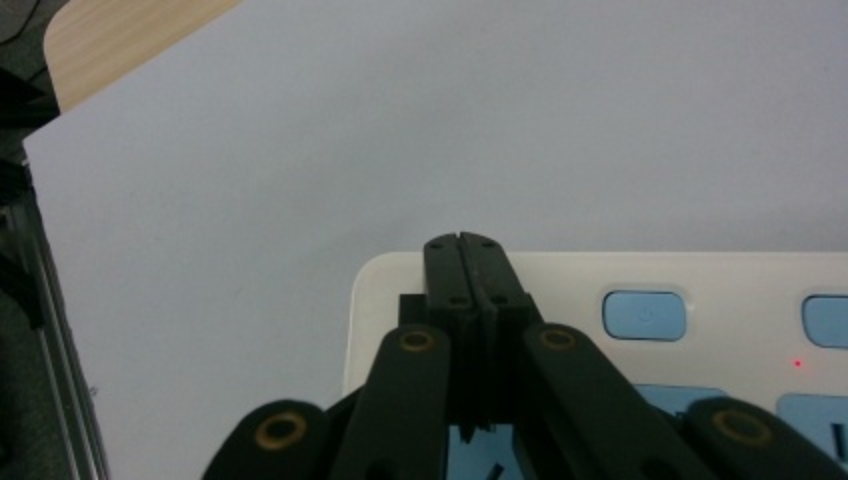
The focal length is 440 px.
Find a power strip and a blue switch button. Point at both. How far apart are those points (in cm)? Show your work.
Power strip: pixel (755, 347), depth ≈ 9.6 cm
Blue switch button: pixel (643, 315), depth ≈ 10.2 cm
Offset across the image ≈ 2.3 cm
Depth offset = 10.2 − 9.6 = 0.6 cm
Total distance = √(offset across the image² + depth offset²) = √(2.3² + 0.6²) = 2.4 cm
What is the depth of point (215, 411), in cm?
15.1
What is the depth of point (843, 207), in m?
0.125
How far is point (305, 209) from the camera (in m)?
0.162
